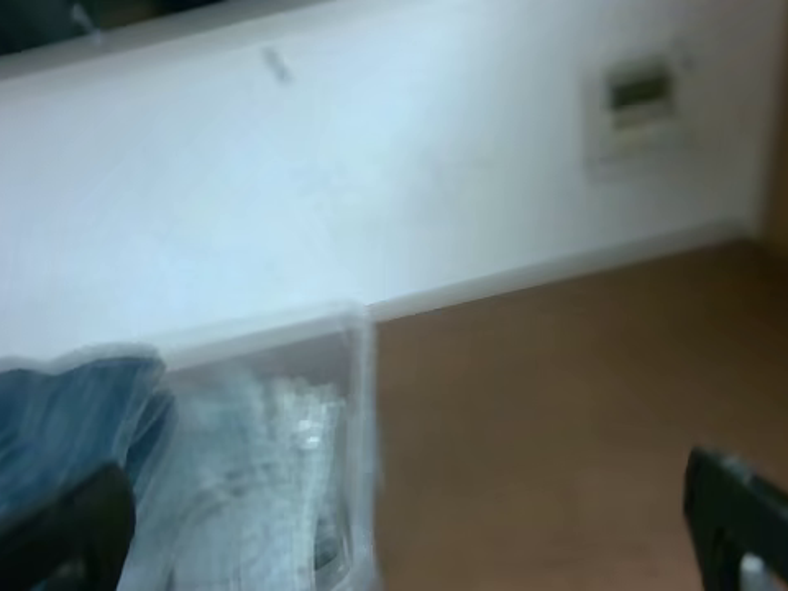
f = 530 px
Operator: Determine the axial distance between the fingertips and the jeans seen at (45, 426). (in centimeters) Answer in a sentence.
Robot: The along-axis distance from the fingertips to the jeans seen at (45, 426) works out to 26.5 cm.
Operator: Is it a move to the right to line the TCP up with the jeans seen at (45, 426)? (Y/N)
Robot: N
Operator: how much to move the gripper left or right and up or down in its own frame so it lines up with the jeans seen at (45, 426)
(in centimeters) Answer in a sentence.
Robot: In the tool frame, pointing the fingers straight at the jeans seen at (45, 426) calls for a shift of 27.2 cm to the left and 19.9 cm down.
